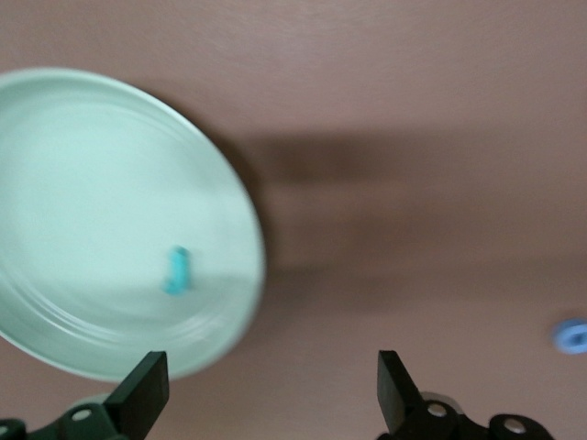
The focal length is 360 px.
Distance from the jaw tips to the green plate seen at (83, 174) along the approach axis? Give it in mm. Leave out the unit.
56

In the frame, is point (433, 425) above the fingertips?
no

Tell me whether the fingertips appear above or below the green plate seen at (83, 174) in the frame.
below

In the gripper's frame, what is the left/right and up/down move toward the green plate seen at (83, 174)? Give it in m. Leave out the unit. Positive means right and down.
[-0.118, -0.087]

